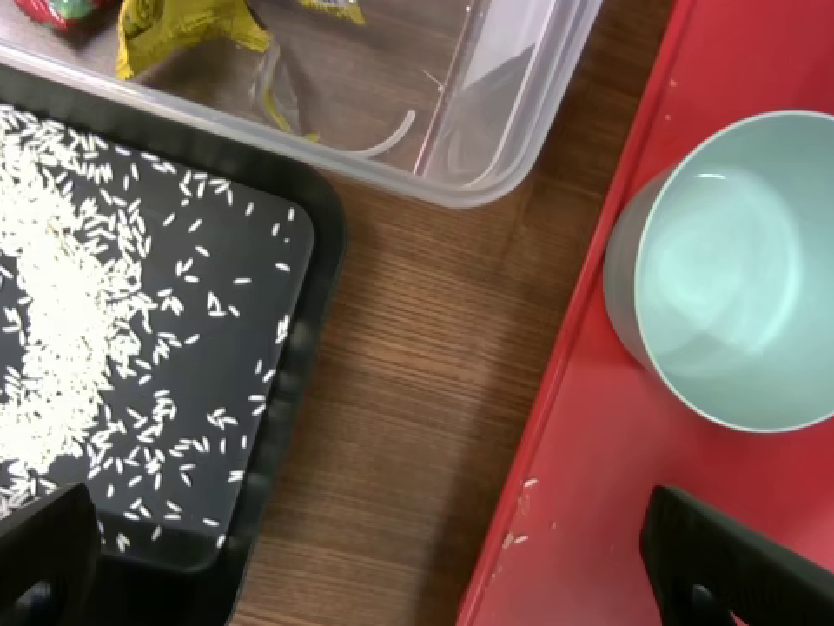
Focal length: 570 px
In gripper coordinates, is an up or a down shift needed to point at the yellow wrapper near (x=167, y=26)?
Up
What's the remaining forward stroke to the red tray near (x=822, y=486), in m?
0.139 m
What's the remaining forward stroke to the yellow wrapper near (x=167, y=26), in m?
0.132 m
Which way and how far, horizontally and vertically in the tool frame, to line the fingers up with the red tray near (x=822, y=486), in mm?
Right 220 mm, then down 123 mm
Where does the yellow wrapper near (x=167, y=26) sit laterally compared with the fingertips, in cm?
Left 6.6 cm
